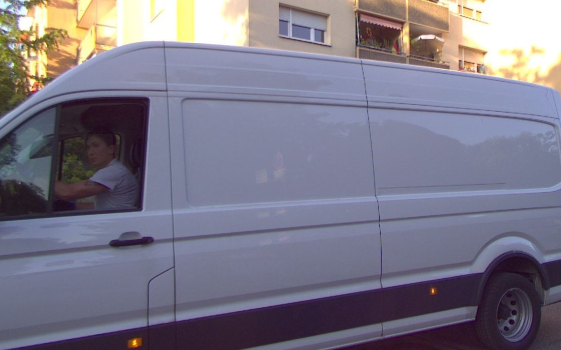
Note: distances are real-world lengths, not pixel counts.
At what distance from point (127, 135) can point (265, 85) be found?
102cm

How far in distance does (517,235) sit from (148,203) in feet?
10.7

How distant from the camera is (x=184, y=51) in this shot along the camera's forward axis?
3411mm

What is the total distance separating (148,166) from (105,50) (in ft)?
2.50

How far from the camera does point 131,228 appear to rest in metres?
3.06

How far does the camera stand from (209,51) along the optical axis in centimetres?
348

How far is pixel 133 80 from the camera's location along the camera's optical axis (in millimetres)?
3250

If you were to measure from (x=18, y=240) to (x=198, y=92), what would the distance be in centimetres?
138

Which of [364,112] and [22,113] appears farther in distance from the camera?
[364,112]

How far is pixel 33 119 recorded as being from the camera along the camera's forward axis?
10.1ft

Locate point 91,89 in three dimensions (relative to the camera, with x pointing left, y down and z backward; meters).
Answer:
(1.16, -0.51, -3.12)

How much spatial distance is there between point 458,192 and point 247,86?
6.61 feet

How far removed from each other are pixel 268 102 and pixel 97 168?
48.9 inches

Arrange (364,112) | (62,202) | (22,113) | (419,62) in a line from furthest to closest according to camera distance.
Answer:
(419,62) → (364,112) → (62,202) → (22,113)

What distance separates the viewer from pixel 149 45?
3.33 m

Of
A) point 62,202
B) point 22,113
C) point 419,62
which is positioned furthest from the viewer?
point 419,62

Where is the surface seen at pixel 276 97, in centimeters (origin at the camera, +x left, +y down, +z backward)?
(2, -56, -363)

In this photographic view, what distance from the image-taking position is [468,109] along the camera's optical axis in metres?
4.34

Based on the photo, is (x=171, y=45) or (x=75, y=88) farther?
(x=171, y=45)

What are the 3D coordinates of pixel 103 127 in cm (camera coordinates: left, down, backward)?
(117, -31, -337)

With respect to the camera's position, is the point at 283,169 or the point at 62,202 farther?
the point at 283,169

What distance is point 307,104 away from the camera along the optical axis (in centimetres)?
374

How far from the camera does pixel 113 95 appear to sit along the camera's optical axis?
3.18 meters
